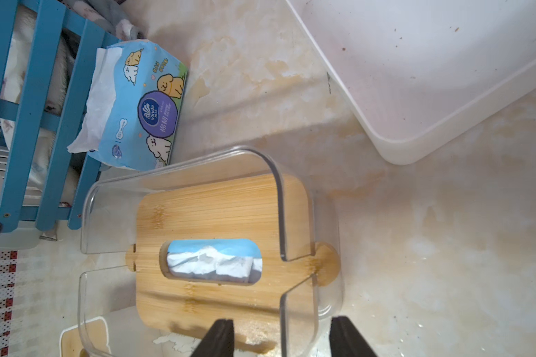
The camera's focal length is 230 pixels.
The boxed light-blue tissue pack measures 117 mm across.
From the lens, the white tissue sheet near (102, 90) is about 289 mm away.
